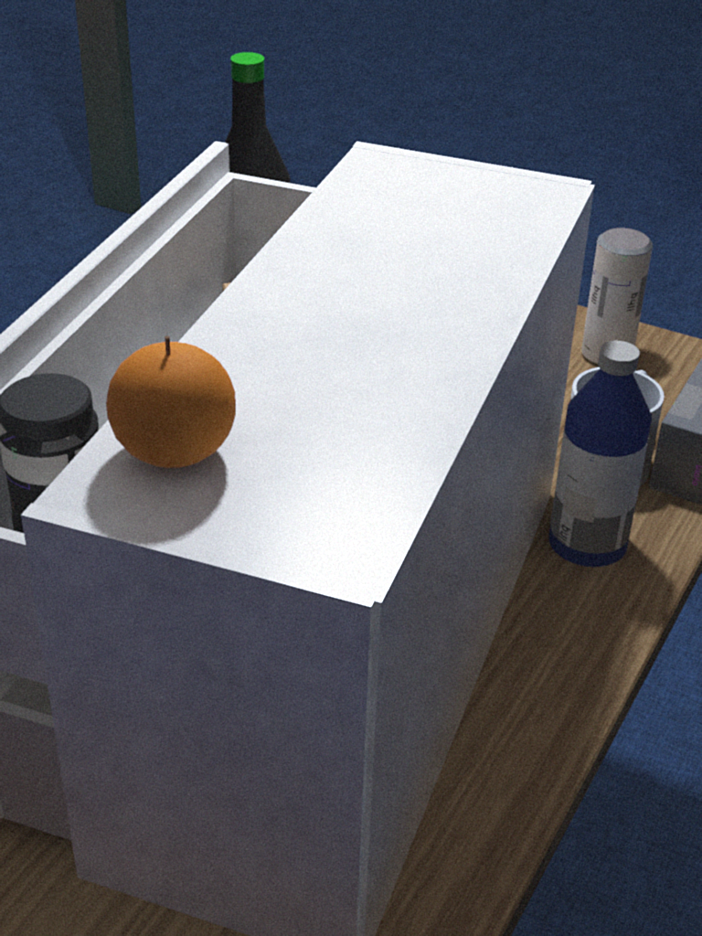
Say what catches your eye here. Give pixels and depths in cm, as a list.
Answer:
- bottle (600, 462): 106.6 cm

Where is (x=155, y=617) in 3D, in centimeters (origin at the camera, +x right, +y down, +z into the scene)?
(-10.1, 7.7, 70.3)

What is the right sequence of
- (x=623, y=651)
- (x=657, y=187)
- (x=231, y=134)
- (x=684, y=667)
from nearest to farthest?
(x=623, y=651) → (x=231, y=134) → (x=684, y=667) → (x=657, y=187)

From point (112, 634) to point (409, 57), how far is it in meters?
3.703

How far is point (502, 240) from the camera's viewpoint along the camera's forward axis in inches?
37.46

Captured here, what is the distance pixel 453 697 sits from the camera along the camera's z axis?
93.3 cm

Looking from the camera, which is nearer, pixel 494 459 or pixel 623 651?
pixel 494 459

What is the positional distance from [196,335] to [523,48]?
3.670m

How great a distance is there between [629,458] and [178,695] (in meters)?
0.476

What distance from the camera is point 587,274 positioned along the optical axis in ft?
10.067

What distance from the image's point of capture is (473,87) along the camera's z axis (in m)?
3.970

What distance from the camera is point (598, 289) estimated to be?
4.383ft

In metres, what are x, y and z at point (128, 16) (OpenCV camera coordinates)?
(-0.721, -1.462, 4.391)

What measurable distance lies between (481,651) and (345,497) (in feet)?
1.103

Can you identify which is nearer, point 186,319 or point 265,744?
point 265,744

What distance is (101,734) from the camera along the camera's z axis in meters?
0.776

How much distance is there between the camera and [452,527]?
2.564 ft

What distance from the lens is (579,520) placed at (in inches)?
43.56
